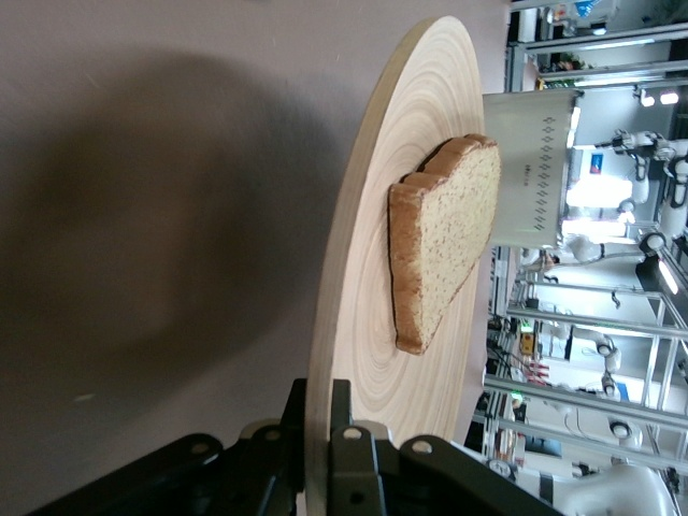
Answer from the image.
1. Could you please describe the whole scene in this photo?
A black gripper holds the edge of a round wooden board with a slice of bread on it, above a plain brownish surface that shows a large dark shadow. The view is turned on its side, and the background on the right shows a bright lab-like room with metal frames and white robot arms.
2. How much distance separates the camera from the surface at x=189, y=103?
19.6cm
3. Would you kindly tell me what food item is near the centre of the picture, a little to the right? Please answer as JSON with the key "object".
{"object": "slice of bread"}
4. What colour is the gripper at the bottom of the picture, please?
The gripper is black.
